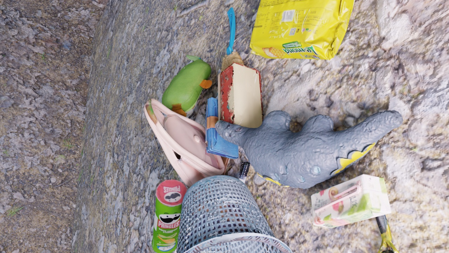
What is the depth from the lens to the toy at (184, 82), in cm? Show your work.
Opposite edges: (204, 61), (174, 111)
True span across the view ≈ 17.1 cm
Span in the image = √((204 - 174)² + (111 - 61)²) = 58 px
Focal length ≈ 320 px
Distance = focal length · true span / span in the image = 320 · 17.1 / 58 = 94.3 cm
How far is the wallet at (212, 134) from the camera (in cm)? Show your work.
Opposite edges: (216, 98), (216, 154)
True span across the view ≈ 13.6 cm
Span in the image = 154 - 98 = 56 px
Distance = focal length · true span / span in the image = 320 · 13.6 / 56 = 77.7 cm
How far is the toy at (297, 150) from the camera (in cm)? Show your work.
Opposite edges: (215, 123), (401, 123)
True span across the view ≈ 33.0 cm
Span in the image = 401 - 215 = 186 px
Distance = focal length · true span / span in the image = 320 · 33.0 / 186 = 56.8 cm
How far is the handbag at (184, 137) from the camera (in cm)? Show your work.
Opposite edges: (153, 98), (198, 180)
True span across the view ≈ 22.2 cm
Span in the image = √((198 - 153)² + (180 - 98)²) = 94 px
Distance = focal length · true span / span in the image = 320 · 22.2 / 94 = 75.6 cm
